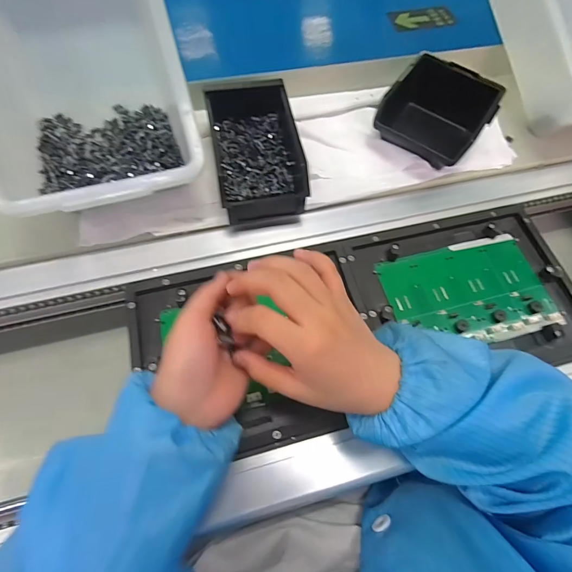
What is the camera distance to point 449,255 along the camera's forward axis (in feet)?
1.330

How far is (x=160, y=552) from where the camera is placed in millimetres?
190

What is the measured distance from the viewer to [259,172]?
0.422 metres

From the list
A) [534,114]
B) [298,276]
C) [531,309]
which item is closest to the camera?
[298,276]

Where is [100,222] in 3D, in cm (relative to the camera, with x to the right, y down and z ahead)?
(-21.7, -7.5, 39.7)

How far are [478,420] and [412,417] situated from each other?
0.172ft

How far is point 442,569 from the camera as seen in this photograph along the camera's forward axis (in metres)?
0.250

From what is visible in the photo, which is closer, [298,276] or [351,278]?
[298,276]

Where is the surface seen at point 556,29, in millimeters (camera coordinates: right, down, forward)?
(319, -303, 400)

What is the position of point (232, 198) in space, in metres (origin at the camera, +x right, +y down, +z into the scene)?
(-0.059, -0.096, 0.371)

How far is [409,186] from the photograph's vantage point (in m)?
0.437

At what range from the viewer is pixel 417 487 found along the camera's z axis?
13.64 inches

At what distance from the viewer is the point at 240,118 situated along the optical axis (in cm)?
43.8

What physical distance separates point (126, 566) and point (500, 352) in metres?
0.306

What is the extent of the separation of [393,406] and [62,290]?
0.342m

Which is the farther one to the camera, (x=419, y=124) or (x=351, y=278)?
(x=419, y=124)

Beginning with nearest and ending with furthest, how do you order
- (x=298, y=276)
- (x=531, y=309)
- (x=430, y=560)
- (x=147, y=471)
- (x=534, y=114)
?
(x=147, y=471), (x=298, y=276), (x=430, y=560), (x=531, y=309), (x=534, y=114)

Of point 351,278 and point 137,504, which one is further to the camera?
point 351,278

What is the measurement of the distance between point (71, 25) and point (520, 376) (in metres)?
0.629

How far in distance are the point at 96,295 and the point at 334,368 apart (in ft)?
0.941

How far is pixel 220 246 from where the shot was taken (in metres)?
0.393

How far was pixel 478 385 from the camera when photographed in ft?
0.809

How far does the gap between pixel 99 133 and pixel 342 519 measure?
1.758 ft
